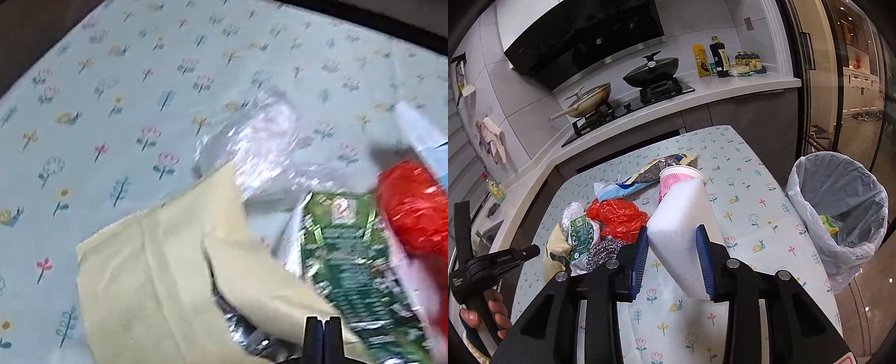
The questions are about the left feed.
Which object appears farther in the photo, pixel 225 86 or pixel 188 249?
pixel 225 86

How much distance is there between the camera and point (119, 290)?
0.19 meters

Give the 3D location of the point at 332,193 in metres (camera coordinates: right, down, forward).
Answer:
(0.060, 0.006, 0.231)

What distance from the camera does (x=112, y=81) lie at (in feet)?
1.16

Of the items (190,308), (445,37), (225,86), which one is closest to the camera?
(190,308)

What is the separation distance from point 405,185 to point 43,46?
0.52 metres

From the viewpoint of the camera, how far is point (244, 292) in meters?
0.17

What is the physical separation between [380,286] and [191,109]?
201mm

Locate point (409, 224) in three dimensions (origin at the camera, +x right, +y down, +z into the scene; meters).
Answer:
(0.104, 0.023, 0.223)

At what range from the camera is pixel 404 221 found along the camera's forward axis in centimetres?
22.5

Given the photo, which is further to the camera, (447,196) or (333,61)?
(333,61)

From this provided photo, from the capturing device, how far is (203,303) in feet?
0.59

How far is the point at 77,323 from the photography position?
21.9 cm

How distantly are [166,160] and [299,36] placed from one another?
0.713 feet

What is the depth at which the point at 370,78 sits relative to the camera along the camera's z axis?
388 mm

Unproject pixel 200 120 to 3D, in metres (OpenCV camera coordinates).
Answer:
(-0.019, -0.047, 0.329)

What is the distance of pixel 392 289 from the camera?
0.689 ft

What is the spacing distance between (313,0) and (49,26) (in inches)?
15.78

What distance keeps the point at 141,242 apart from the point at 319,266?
0.301ft

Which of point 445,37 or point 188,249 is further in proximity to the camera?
point 445,37

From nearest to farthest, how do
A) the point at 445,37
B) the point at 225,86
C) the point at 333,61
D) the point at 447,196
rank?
the point at 447,196, the point at 225,86, the point at 333,61, the point at 445,37

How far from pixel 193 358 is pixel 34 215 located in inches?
6.12

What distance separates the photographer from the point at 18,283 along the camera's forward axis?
0.23m
